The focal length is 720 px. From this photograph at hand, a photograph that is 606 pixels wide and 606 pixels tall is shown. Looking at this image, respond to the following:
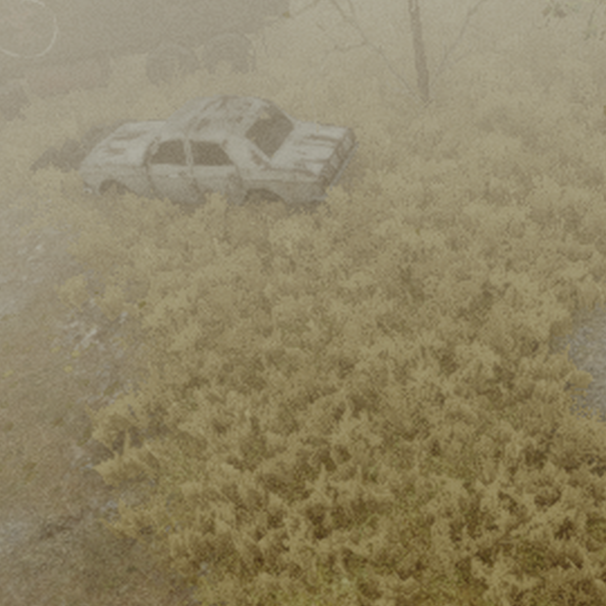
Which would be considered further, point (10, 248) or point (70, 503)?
point (10, 248)

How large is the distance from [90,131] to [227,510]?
9484 mm

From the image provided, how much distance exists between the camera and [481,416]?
7316 millimetres

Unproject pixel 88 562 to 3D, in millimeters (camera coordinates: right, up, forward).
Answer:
(-2045, -2546, 7078)

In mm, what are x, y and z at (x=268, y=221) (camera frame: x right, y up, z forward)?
(-448, 1150, 10774)

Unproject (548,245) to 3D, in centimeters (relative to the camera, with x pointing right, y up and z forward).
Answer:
(307, 69, 868)

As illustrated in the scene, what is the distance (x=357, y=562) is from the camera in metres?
6.40

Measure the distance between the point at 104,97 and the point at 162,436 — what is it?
383 inches

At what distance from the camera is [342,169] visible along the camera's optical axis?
11369 millimetres

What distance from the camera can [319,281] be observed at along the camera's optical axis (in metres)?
9.44

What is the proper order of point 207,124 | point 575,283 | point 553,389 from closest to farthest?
point 553,389, point 575,283, point 207,124

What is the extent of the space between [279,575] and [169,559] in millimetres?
1214

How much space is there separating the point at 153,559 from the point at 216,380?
2224mm

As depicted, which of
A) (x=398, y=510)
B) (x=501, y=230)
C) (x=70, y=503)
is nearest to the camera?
(x=398, y=510)

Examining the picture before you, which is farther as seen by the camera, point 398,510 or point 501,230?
point 501,230

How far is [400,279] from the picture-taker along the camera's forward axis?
9217 mm

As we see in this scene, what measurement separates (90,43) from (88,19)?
1.52ft

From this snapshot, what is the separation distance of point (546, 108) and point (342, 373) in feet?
19.8

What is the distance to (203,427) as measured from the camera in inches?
315

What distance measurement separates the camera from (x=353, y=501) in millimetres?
6668

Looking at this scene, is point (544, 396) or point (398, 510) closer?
point (398, 510)

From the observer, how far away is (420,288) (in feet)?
30.6

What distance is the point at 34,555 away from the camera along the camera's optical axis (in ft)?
23.9
